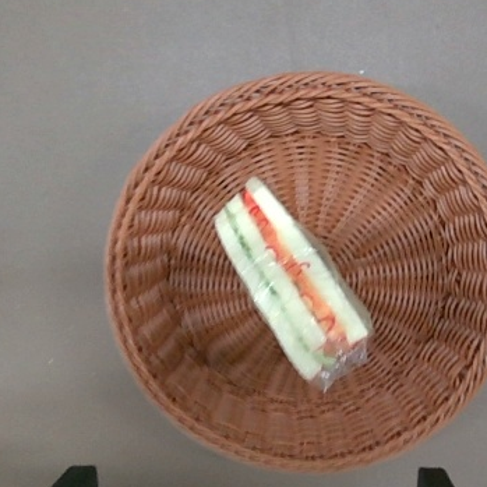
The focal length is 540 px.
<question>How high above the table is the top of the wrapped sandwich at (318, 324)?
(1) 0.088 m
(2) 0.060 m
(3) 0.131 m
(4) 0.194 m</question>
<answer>3</answer>
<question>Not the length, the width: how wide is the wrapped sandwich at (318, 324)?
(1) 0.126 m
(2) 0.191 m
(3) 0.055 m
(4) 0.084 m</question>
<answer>3</answer>
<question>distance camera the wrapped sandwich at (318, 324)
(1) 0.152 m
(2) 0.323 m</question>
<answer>2</answer>
